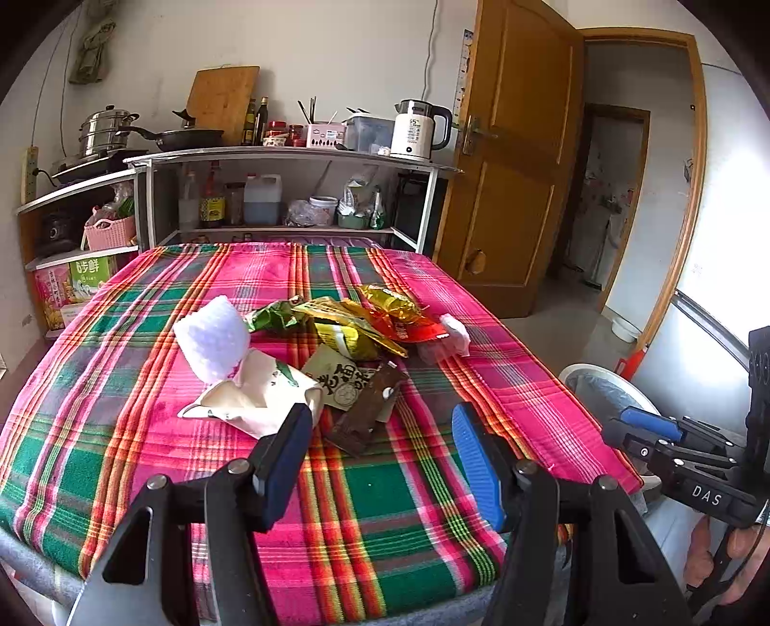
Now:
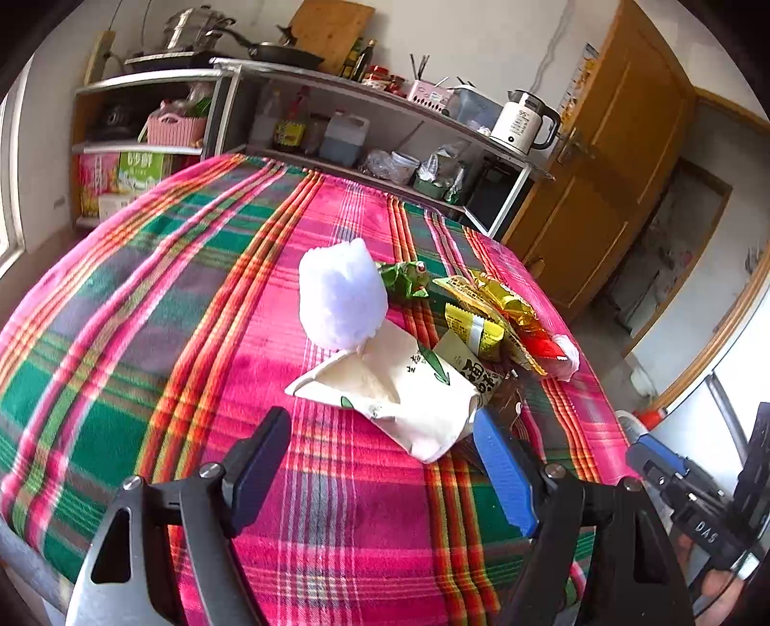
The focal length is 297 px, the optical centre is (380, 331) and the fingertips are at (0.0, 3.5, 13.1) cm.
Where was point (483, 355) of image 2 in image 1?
[357, 357]
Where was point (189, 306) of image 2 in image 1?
[126, 378]
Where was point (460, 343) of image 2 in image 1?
[331, 352]
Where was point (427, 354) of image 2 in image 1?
[282, 367]
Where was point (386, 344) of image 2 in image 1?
[255, 369]
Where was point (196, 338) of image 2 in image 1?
[131, 398]
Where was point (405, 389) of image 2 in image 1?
[270, 398]
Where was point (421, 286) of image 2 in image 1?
[291, 316]
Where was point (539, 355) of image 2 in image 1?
[421, 340]
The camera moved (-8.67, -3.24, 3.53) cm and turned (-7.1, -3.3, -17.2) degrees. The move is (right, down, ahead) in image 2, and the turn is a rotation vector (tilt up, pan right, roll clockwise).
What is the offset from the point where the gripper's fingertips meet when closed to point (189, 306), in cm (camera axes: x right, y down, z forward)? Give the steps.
In image 1: (126, 378)
Lens distortion: too large to triangulate
Estimated depth ≈ 16.3 cm
Right of the camera ≈ -12.4 cm
Down from the camera ≈ -1.6 cm
Offset = (right, down, depth) - fingertips = (-12.4, -1.6, 16.3) - (0.0, 3.5, 13.1) = (-12.4, -5.1, 3.2) cm
Between the fingers? no
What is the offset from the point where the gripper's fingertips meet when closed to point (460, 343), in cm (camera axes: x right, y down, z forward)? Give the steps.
In image 1: (331, 352)
Lens distortion: small
Without the rotation = (331, 352) rotated by (7.1, 3.3, 17.2) degrees = (350, 303)
Shift in x = 350 - 460 = -110 px
Pixels from centre = 350 - 380 = -30 px
Depth = (focal length × move right - pixels from centre × move ahead) / shift = (297 × (-8.67) - (-30) × 3.53) / (-110) = (-2574.99 - (-105.9)) / (-110) = -2469.09 / (-110) = 22.4 cm
Right of the camera ≈ 6.2 cm
Down from the camera ≈ 0.9 cm
Offset = (right, down, depth) - fingertips = (6.2, 0.9, 22.4) - (0.0, 3.5, 13.1) = (6.2, -2.6, 9.3) cm
Between the fingers? no
